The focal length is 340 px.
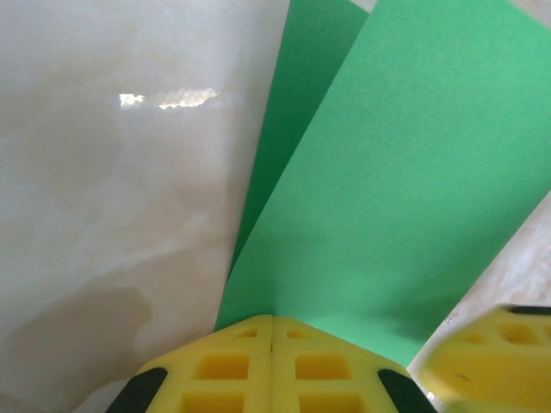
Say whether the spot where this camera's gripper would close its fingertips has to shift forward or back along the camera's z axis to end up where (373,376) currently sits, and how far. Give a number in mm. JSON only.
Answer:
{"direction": "back", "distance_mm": 32}

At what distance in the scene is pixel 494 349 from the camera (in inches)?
3.46

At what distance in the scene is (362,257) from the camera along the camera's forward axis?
0.291ft

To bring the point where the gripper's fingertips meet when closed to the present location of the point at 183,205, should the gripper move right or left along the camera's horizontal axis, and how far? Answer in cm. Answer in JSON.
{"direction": "left", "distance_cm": 1.8}

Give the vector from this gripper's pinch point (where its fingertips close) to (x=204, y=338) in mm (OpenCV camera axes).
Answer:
(-16, -5, -17)

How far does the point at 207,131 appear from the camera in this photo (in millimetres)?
67

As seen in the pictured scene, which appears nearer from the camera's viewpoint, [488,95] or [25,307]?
[25,307]

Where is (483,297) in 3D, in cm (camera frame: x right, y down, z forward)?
(11.3, 4.7, 17.8)

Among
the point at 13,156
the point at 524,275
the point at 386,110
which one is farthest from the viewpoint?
the point at 524,275

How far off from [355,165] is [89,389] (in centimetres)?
7.4

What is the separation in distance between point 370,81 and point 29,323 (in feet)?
0.257

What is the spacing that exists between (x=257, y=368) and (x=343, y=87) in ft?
0.189

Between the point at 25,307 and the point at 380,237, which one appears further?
the point at 380,237

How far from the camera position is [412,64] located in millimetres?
68

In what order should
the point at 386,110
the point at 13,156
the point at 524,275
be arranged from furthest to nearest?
the point at 524,275
the point at 386,110
the point at 13,156

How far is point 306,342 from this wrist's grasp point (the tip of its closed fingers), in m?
0.021

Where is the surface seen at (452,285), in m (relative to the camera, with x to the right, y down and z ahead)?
(0.058, 0.024, 0.107)

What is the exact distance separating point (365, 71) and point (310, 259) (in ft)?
0.145

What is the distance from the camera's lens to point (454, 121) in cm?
7.8

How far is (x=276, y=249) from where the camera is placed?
0.080 metres

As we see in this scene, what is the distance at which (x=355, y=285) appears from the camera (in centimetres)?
9.2

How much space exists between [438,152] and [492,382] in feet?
0.205

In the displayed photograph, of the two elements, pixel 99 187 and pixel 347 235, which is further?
pixel 347 235

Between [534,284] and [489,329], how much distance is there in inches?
6.67

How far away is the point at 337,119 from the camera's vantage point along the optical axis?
2.79 inches

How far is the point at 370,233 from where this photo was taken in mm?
86

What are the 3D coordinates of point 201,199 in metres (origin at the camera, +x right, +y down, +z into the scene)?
(-0.014, -0.002, 0.071)
